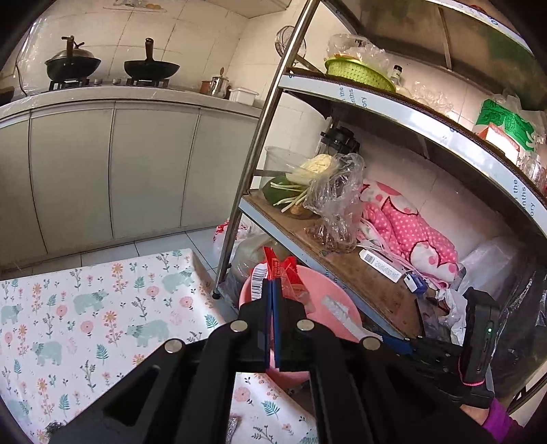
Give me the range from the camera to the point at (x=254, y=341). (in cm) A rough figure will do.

8 centimeters.

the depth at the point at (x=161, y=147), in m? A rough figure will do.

0.79 meters.

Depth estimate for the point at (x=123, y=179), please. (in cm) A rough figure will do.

74 centimeters.

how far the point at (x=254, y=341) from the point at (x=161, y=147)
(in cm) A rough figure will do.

96 centimeters.

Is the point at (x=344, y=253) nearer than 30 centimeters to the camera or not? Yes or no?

No.

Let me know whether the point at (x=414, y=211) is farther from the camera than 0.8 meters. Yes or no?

No.

